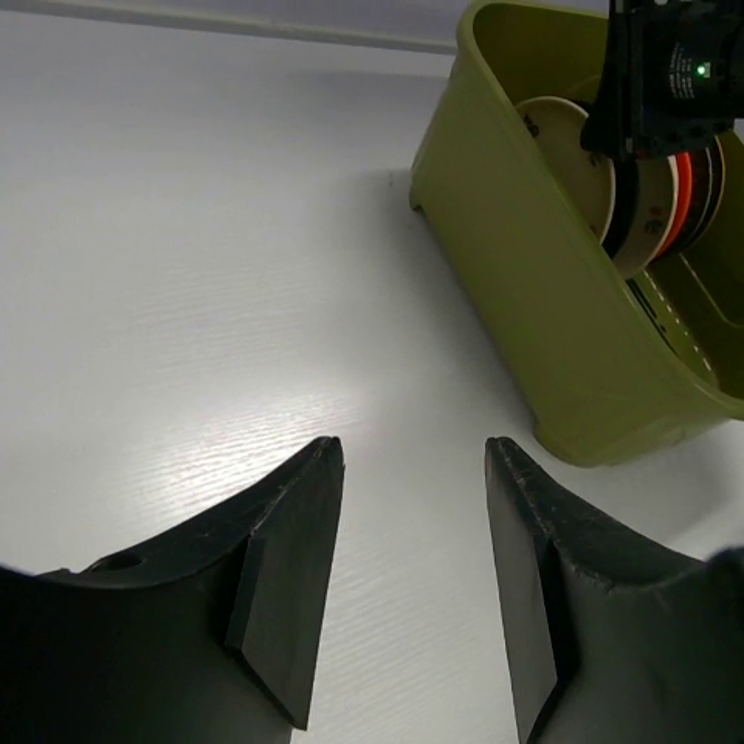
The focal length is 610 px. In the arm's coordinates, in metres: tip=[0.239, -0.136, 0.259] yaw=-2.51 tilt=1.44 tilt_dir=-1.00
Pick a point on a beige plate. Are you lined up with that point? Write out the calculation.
Beige plate: at (552, 120)
Spot straight below the gripper: (248, 613)
Error right in the image ≈ 0.154 m
Error up in the image ≈ 0.352 m
Image right, in the arm's axes = (cos(yaw), sin(yaw)) = (cos(-2.51), sin(-2.51)) = (-0.807, -0.590)
Image up, in the arm's axes = (-sin(yaw), cos(yaw)) = (0.590, -0.807)
Move = error right × image right + error up × image up = 0.154 × (-0.807, -0.590) + 0.352 × (0.590, -0.807) = (0.083, -0.375) m
New position = tip + move = (0.239, -0.136) + (0.083, -0.375) = (0.322, -0.511) m
Distance to move = √(0.083² + (-0.375)²) = 0.384 m
Lined up (within 0.02 m)? 0.384 ≥ 0.02, so no
